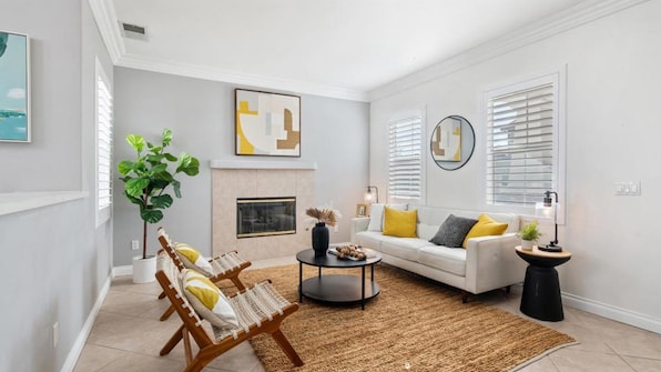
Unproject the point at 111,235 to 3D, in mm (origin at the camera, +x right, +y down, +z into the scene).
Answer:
(-2764, 629, 4145)

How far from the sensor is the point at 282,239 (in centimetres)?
535

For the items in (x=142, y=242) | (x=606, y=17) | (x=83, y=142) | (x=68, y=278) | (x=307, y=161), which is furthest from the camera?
(x=307, y=161)

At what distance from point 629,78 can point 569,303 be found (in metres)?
2.13

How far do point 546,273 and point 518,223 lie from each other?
727mm

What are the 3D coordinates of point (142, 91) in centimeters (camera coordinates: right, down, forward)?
(-251, -126, 438)

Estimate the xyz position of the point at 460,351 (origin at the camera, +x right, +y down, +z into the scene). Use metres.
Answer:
(0.94, 1.19, 2.38)

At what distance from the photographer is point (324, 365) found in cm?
218

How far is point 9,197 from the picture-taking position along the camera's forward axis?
1736mm

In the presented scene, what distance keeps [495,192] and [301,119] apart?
124 inches

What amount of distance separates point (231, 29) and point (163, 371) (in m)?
3.24

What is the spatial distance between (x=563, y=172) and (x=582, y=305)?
4.20 ft

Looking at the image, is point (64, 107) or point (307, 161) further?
point (307, 161)

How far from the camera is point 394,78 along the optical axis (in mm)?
5303

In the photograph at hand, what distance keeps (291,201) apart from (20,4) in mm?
3828

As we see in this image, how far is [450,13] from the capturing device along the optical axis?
323 centimetres

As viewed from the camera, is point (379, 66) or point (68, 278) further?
point (379, 66)

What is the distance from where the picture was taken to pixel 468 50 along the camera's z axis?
13.6 feet

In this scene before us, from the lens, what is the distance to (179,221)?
4.63m

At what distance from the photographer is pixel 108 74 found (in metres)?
3.76

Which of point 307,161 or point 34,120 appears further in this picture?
point 307,161

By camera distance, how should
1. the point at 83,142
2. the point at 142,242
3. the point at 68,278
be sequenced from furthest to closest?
the point at 142,242
the point at 83,142
the point at 68,278

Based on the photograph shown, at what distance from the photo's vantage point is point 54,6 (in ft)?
7.89
